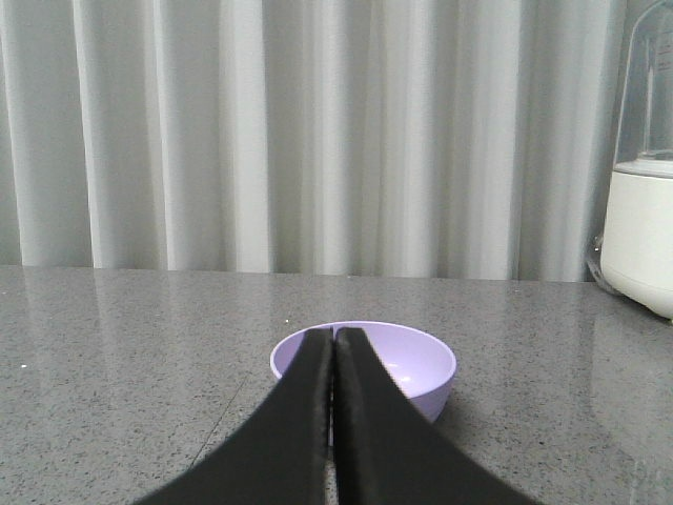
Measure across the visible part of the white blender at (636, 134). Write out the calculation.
True span ≈ 33.9 cm
Edge pixels: (636, 22), (636, 300)
Apparent span = 300 - 22 = 278 px
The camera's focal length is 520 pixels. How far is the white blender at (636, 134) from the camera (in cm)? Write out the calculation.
Depth = focal length · true span / apparent span = 520 · 33.9 / 278 = 63.4 cm
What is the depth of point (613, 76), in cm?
70.5
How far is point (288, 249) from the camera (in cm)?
83.1
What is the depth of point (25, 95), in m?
0.813
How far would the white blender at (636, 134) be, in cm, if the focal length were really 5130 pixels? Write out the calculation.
Depth = focal length · true span / apparent span = 5130 · 33.9 / 278 = 625.6 cm
